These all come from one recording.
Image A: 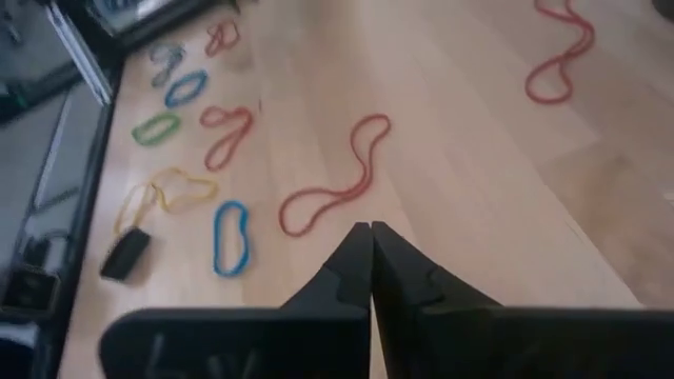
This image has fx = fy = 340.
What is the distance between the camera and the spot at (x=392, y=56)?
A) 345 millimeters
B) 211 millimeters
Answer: A) 345 millimeters
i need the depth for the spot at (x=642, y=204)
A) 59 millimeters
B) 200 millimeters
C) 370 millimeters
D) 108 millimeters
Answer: B) 200 millimeters
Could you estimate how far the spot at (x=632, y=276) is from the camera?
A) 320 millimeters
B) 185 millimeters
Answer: B) 185 millimeters
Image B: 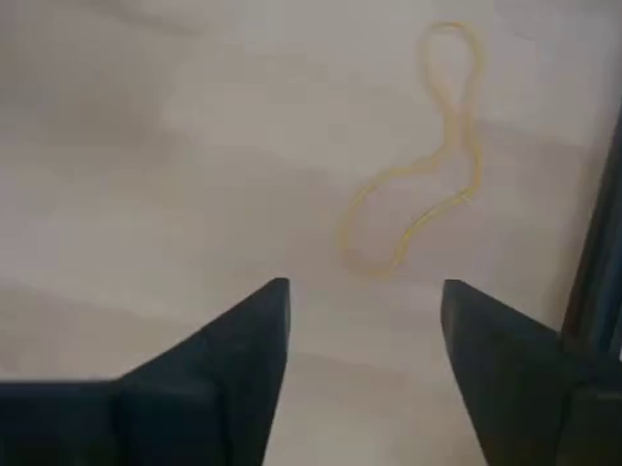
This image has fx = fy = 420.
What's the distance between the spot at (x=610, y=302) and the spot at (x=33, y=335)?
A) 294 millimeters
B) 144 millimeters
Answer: A) 294 millimeters
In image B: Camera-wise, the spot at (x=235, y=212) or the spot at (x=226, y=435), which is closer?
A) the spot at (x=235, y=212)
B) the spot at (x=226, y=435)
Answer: B) the spot at (x=226, y=435)
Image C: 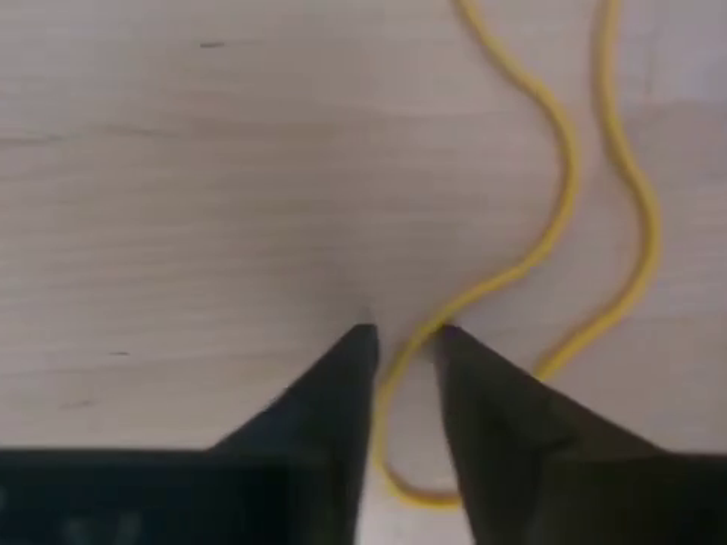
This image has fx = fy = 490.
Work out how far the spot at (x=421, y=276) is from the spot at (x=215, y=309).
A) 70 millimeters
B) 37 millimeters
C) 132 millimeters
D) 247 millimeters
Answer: B) 37 millimeters
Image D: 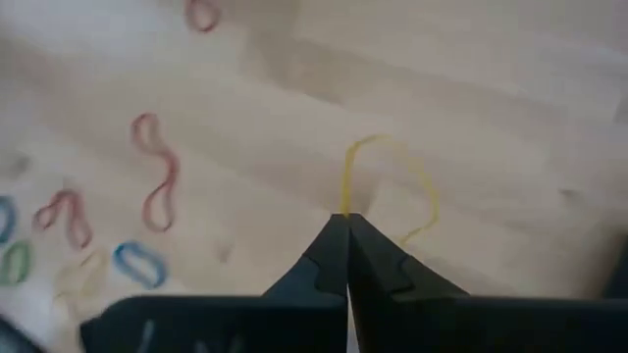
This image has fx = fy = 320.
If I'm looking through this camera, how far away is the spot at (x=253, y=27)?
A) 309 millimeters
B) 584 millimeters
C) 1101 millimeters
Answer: A) 309 millimeters
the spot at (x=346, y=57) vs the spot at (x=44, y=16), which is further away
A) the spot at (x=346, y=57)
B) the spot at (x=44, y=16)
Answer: B) the spot at (x=44, y=16)
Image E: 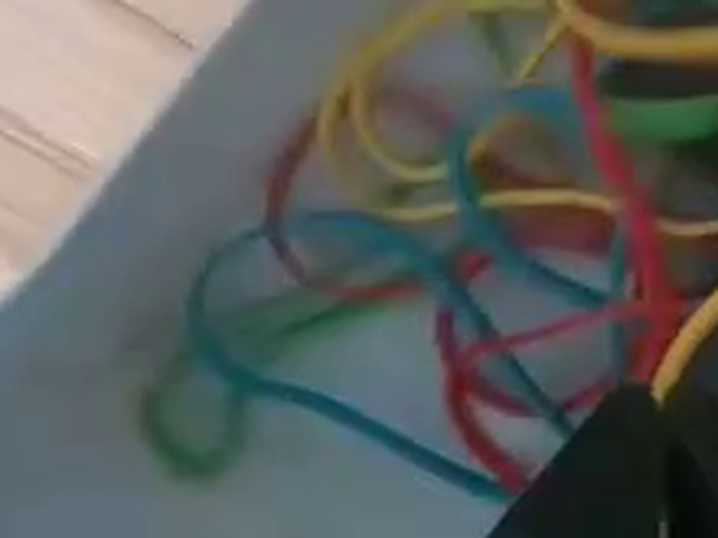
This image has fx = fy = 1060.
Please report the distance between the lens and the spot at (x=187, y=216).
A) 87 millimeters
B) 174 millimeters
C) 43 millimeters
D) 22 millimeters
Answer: B) 174 millimeters
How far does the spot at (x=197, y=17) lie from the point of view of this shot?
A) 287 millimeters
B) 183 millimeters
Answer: B) 183 millimeters
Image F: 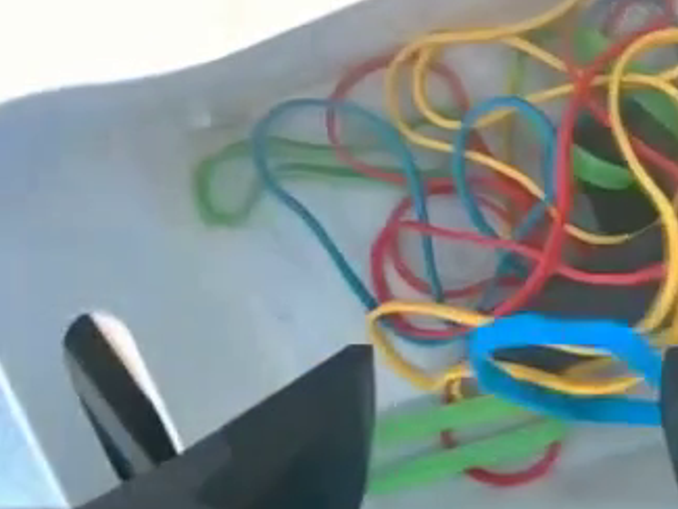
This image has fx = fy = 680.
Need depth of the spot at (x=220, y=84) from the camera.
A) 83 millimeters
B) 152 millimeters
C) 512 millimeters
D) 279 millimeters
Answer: B) 152 millimeters
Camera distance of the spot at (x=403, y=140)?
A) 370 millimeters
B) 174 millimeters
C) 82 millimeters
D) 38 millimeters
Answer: B) 174 millimeters
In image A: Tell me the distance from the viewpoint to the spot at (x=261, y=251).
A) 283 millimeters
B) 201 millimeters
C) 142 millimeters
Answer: A) 283 millimeters
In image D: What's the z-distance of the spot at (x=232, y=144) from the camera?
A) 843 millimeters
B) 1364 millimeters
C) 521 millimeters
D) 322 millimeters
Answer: D) 322 millimeters
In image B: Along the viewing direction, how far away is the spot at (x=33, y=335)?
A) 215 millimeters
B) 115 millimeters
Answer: A) 215 millimeters
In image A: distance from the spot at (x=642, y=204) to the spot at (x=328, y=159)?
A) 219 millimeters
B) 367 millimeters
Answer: A) 219 millimeters
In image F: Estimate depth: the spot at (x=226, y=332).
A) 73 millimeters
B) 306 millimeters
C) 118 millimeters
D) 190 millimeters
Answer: D) 190 millimeters
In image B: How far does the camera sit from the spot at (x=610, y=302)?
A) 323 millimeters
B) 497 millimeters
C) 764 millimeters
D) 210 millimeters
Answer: D) 210 millimeters
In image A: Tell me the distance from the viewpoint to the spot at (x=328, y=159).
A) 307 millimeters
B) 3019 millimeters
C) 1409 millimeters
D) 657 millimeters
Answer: A) 307 millimeters
